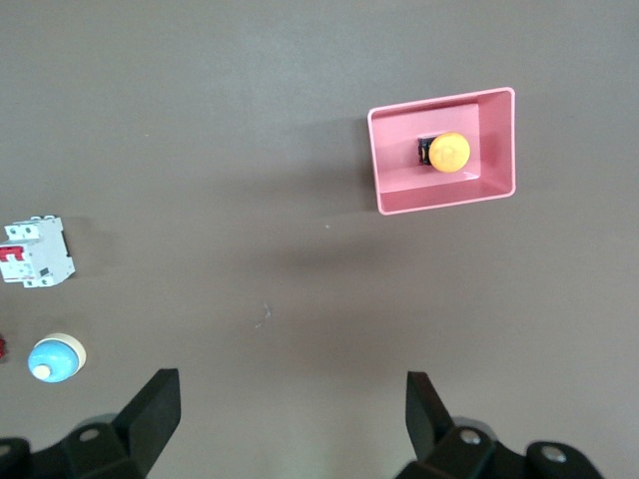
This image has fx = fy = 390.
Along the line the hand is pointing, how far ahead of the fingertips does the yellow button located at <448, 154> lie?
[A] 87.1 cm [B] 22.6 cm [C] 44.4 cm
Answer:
[B] 22.6 cm
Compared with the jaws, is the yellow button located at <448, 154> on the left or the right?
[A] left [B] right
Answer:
[B] right
